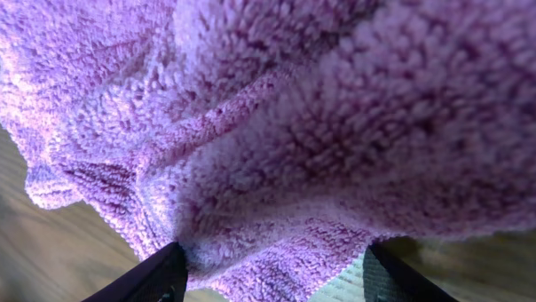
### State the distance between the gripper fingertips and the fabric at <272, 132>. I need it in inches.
1.8

